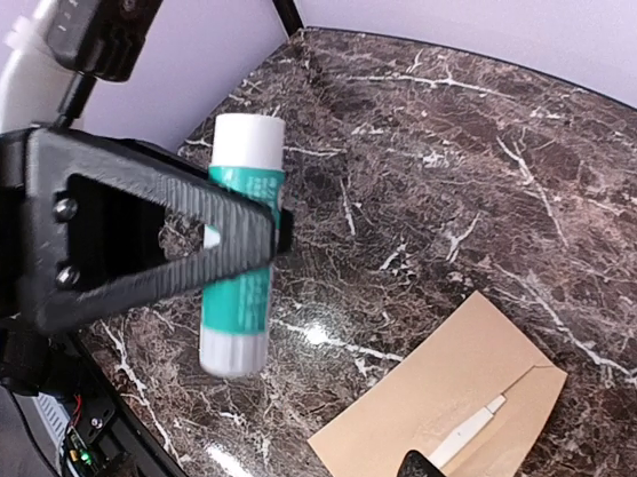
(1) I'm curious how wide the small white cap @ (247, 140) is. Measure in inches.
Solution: 0.8 in, roughly.
